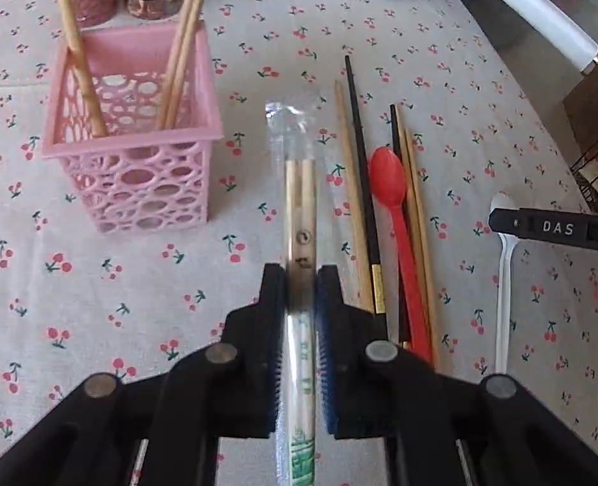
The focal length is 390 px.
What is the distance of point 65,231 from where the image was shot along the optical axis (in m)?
0.213

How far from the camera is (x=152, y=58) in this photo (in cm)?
17.6

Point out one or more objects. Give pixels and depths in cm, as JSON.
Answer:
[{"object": "pink basket", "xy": [132, 149], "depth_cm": 15.2}]

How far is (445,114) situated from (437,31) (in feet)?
0.448

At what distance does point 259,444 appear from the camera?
0.198 m

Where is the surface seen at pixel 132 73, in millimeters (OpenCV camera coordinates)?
(-91, -88, 183)

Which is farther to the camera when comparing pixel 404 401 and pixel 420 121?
pixel 420 121

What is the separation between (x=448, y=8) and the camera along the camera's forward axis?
16.18 inches

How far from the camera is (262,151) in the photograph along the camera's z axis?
0.880 feet

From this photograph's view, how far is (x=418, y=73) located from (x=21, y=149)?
0.354 m

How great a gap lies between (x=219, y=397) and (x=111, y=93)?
0.185m

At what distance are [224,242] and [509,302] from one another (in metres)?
0.213

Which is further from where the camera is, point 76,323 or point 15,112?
point 15,112

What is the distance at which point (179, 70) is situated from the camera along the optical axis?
0.574 ft

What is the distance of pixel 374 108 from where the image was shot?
31.2 centimetres

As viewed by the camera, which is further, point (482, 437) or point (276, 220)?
point (276, 220)

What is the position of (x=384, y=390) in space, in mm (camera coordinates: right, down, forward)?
(18, 32, 77)

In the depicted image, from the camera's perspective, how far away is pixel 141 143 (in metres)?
0.140
